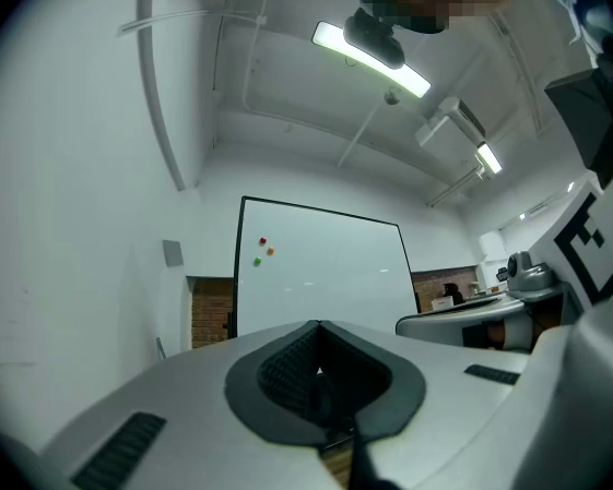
Which has the larger depth value, the point at x=204, y=309 or the point at x=363, y=359? -> point at x=204, y=309
Which has the larger depth value, the point at x=205, y=204 or the point at x=448, y=158? -> point at x=448, y=158
Which has the larger depth value, the point at x=196, y=341 or the point at x=365, y=158? -> point at x=365, y=158
The point at x=441, y=283 — depth? Use metres. Leave out the unit. -> 2.31
For the log: distance between the point at x=196, y=341 and the point at x=204, y=309? Use metres. Leave out the unit. -> 0.28
